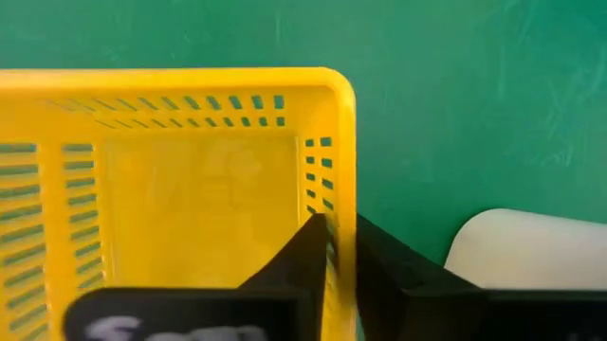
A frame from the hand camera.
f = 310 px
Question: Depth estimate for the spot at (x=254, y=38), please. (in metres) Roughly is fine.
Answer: Approximately 0.13 metres

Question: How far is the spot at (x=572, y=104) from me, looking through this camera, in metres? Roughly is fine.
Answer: Approximately 0.15 metres

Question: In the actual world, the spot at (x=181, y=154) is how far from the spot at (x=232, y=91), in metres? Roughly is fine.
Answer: Approximately 0.07 metres

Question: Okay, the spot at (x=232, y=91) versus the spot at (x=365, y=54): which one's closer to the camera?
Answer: The spot at (x=232, y=91)

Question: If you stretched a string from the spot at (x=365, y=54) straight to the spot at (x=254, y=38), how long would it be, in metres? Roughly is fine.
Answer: Approximately 0.05 metres

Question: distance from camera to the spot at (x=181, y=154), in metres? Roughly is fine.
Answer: Approximately 0.13 metres

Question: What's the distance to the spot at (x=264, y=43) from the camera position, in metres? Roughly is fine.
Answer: Approximately 0.13 metres

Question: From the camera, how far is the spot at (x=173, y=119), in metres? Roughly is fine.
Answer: Approximately 0.12 metres

